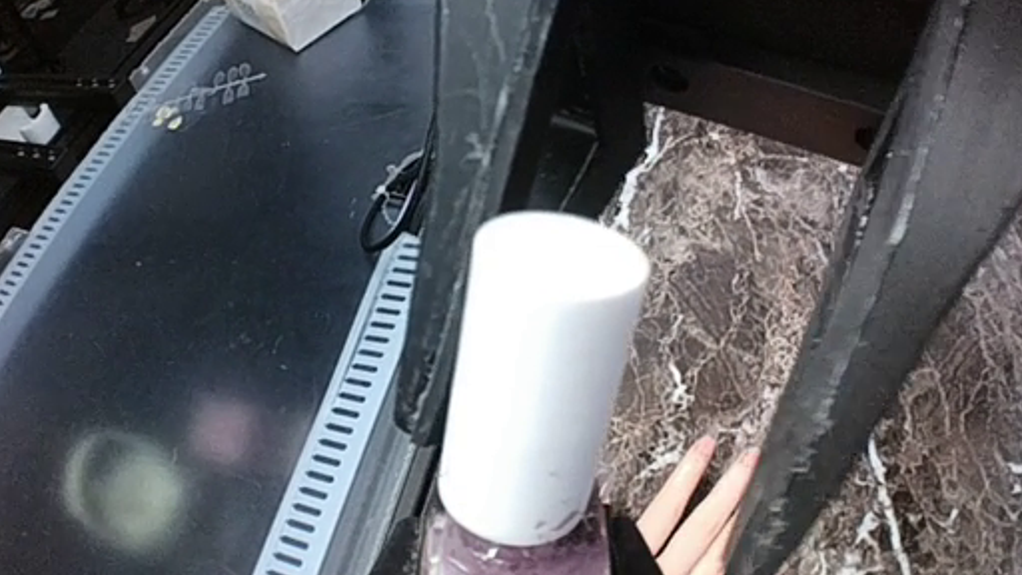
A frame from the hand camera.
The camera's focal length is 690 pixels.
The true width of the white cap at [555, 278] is 0.015 m.
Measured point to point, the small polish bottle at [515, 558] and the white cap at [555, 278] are 0.032 m apart.
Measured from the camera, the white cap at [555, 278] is 0.054 m away.
